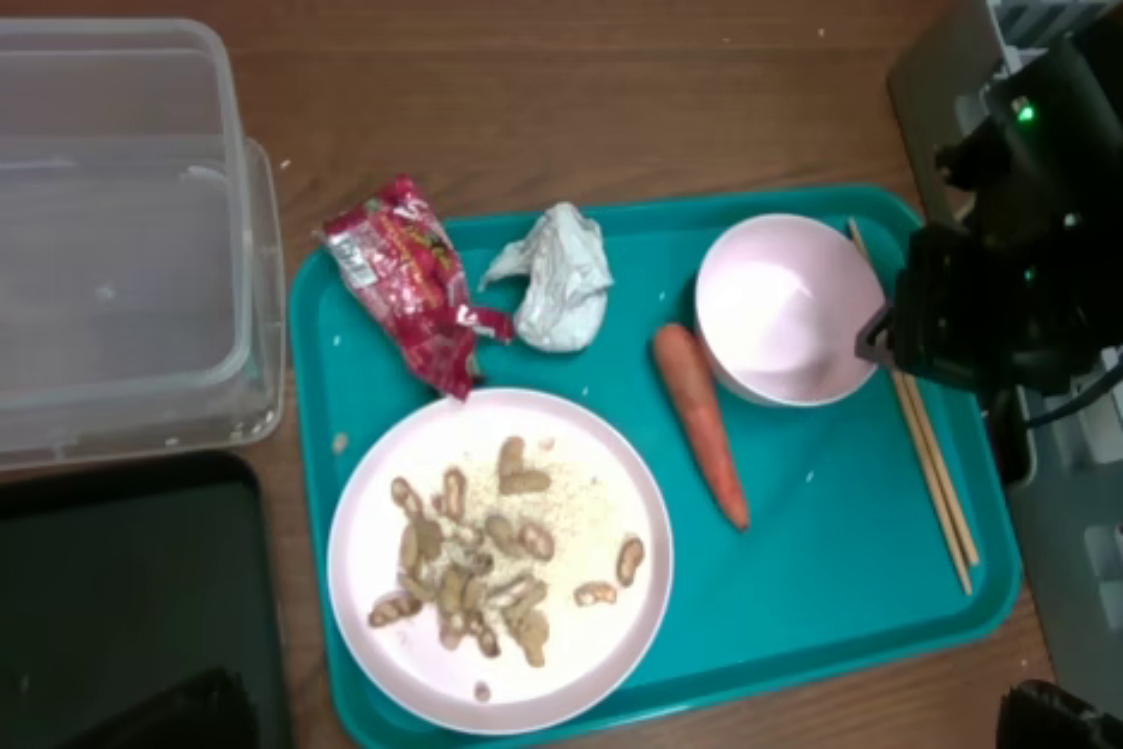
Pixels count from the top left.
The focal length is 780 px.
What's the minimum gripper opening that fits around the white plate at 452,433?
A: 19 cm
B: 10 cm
A
